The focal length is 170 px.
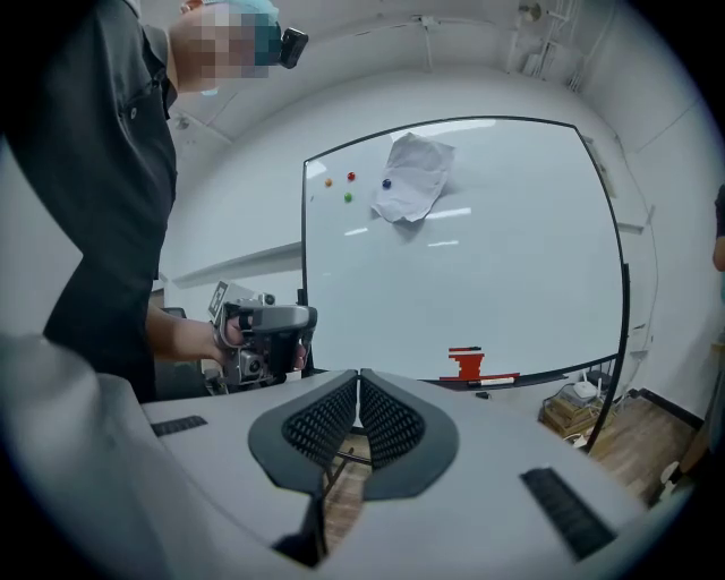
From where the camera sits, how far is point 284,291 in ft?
4.12

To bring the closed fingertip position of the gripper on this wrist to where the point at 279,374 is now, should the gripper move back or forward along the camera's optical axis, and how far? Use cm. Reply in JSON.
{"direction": "forward", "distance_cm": 12.1}

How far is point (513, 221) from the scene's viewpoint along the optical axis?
1.252ft

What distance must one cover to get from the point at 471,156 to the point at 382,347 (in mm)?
688

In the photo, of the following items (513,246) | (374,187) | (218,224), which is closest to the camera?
(513,246)

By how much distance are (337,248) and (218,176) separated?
221.0cm

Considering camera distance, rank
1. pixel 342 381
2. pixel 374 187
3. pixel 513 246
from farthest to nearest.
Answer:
pixel 374 187 → pixel 513 246 → pixel 342 381

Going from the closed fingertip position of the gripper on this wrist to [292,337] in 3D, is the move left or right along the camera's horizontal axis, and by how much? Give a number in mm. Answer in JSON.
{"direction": "left", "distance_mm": 86}

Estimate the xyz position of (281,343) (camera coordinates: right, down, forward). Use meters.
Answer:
(-0.111, 0.077, 0.220)

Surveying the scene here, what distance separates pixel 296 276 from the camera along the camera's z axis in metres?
1.22

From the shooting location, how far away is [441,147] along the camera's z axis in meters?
0.39

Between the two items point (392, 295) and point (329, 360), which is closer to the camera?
point (392, 295)

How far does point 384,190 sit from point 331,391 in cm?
58.4

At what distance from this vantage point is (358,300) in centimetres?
56.0

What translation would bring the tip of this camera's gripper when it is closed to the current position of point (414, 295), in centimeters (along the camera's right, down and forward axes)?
(16.4, -3.4, 38.9)

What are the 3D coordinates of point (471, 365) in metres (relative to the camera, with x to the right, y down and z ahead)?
(0.328, 0.228, 0.432)

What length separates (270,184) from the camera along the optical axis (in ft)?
3.98

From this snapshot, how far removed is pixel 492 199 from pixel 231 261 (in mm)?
1847

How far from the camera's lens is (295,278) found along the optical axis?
122.0 cm

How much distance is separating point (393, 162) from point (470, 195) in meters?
0.27

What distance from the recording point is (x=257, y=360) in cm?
20.8

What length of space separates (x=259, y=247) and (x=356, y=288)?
1.08 metres

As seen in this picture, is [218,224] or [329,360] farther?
[218,224]

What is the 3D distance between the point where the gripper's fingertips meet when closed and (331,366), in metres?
0.56

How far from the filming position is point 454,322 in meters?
0.45

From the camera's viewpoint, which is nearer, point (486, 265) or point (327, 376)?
point (327, 376)

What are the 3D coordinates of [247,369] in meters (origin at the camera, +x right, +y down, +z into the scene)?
(-0.154, 0.110, 0.194)
